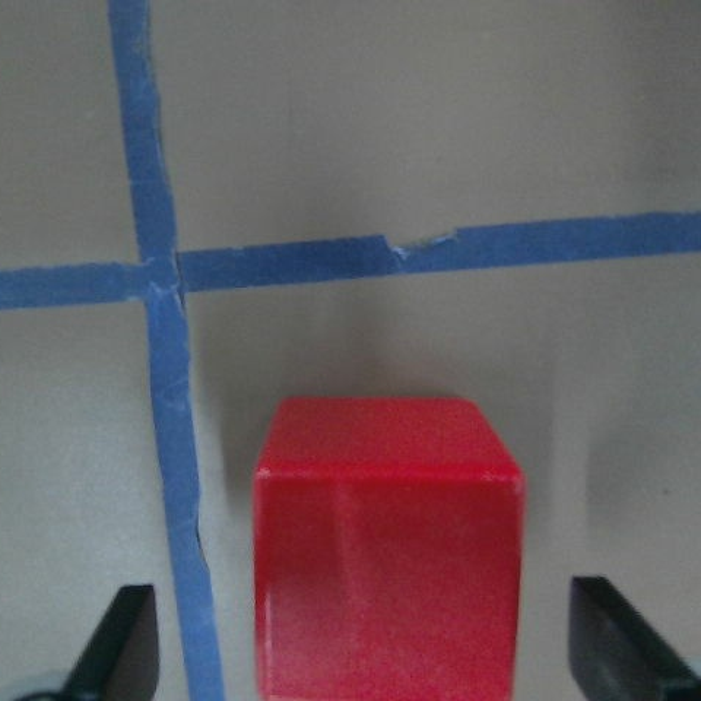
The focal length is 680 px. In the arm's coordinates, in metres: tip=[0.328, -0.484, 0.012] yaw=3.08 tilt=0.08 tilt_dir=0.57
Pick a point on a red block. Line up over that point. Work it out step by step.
Red block: at (387, 500)
Going straight down, the gripper lands at: (359, 599)
Error right in the image: about 0.005 m
Error up in the image: about 0.036 m
Image right, in the arm's axes = (cos(yaw), sin(yaw)) = (cos(3.08), sin(3.08)) = (-0.998, 0.062)
Image up, in the arm's axes = (-sin(yaw), cos(yaw)) = (-0.062, -0.998)
Move = error right * image right + error up * image up = 0.005 * (-0.998, 0.062) + 0.036 * (-0.062, -0.998) = (-0.007, -0.036) m
New position = tip + move = (0.328, -0.484) + (-0.007, -0.036) = (0.321, -0.520) m
Distance to move = sqrt((-0.007)^2 + (-0.036)^2) = 0.037 m
Lined up already (within 0.02 m)? 0.037 >= 0.02, so no
